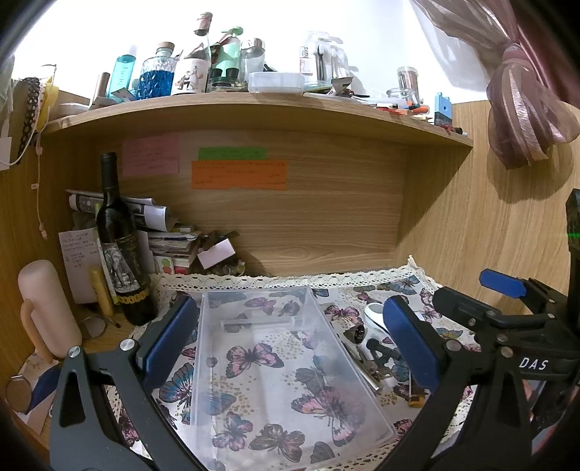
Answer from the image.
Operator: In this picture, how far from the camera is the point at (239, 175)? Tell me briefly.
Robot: Depth: 0.453 m.
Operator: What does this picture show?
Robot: It shows a black gripper in front of a table with a butterfly-patterned cloth, a clear plastic container and a dark bottle, below a wooden shelf crowded with bottles and jars.
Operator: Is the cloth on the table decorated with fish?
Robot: No, it's decorated with butterflies.
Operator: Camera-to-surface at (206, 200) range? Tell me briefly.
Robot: 0.456 m, roughly.
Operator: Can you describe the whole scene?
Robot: A black gripper reaches toward a cluttered table covered with a butterfly-patterned cloth, where a clear plastic container sits near the front. A tall dark bottle and a pile of papers and books are on the left, with assorted small items on the right. Above, a curved wooden shelf holds bottles, jars and other containers.
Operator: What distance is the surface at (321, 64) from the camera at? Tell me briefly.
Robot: Estimated at 0.363 m.
